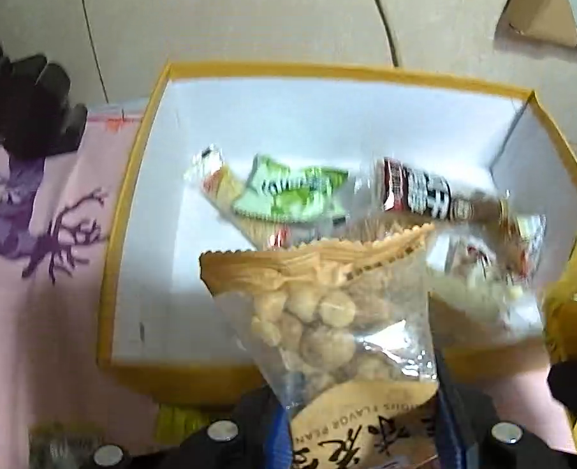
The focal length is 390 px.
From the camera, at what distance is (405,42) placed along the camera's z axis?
1.335ft

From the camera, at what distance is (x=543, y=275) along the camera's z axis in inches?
11.42

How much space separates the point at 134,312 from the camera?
211 millimetres

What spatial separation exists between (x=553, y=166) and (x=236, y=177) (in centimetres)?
27.5

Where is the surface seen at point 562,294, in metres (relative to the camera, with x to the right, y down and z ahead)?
(0.089, 0.019, 0.105)

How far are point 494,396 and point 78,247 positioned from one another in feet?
1.244

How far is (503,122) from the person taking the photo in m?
0.320

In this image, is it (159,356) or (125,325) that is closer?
(125,325)

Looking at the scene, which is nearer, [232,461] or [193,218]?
[232,461]

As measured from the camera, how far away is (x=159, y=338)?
25.8cm

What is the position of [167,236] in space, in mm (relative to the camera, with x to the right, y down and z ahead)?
(-95, 1, 297)

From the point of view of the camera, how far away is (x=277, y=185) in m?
0.327

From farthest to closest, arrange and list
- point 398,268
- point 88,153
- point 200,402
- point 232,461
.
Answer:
point 88,153 > point 200,402 > point 398,268 > point 232,461

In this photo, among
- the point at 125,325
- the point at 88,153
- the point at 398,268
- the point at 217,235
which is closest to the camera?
the point at 398,268

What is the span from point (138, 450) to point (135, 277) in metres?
0.129

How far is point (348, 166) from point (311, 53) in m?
0.153

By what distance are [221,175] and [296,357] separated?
267mm

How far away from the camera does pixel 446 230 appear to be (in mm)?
304

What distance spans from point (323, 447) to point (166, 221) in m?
0.238

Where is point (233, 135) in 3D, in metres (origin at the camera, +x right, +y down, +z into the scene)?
(-0.051, -0.088, 0.343)

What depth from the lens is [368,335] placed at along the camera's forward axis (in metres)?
0.094

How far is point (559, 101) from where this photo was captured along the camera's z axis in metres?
0.478
